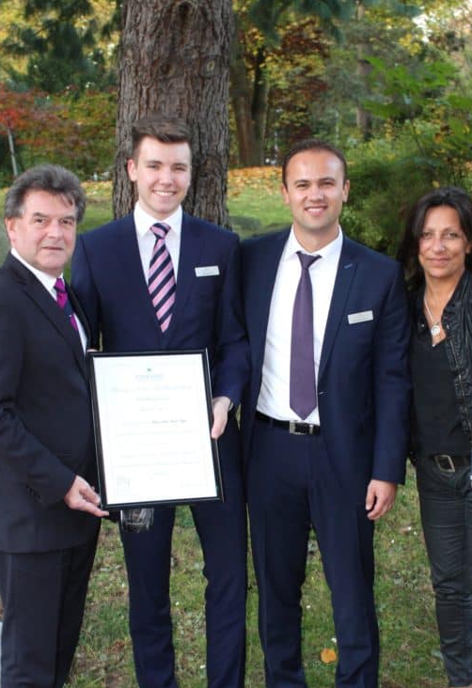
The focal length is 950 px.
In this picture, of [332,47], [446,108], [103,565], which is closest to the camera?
[103,565]

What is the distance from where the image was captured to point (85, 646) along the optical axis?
16.4ft

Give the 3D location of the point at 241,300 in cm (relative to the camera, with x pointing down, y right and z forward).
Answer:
(-19, 2, 408)

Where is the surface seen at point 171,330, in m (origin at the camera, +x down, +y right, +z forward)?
(-0.06, -0.26, 3.86)

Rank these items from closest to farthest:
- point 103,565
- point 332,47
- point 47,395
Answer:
point 47,395 < point 103,565 < point 332,47

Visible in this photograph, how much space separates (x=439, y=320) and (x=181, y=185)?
119 cm

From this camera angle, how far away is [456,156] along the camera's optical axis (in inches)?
415

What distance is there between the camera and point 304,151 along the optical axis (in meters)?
3.90

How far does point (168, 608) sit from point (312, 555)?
7.00 feet

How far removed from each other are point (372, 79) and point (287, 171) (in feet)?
21.2

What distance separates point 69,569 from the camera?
3.64m

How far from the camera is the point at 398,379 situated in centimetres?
389

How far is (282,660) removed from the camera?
13.8 feet

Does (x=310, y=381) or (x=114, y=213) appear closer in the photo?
(x=310, y=381)

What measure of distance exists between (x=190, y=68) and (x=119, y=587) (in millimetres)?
3256

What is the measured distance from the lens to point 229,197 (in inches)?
754

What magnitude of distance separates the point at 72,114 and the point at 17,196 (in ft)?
64.6

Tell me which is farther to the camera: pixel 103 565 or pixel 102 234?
pixel 103 565

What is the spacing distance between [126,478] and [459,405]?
138 centimetres

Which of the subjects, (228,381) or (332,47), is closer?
(228,381)

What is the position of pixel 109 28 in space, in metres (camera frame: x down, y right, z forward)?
(-3.32, -1.33, 10.09)

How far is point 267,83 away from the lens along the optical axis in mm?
28246

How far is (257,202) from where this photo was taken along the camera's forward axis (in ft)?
60.8
